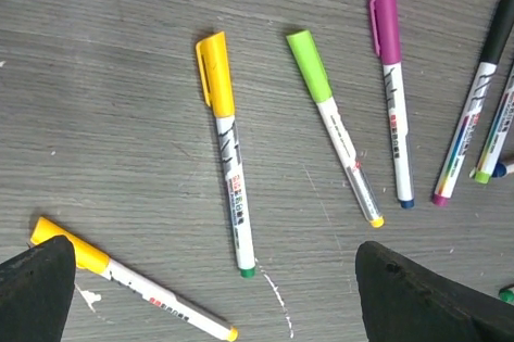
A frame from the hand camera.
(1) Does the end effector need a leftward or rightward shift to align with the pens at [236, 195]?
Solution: right
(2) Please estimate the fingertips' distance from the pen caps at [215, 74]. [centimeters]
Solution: 11.1 centimetres
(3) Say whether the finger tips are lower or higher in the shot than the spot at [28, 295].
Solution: higher
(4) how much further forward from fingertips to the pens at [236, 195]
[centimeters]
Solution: 8.0 centimetres
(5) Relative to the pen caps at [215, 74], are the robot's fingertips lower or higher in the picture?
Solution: lower
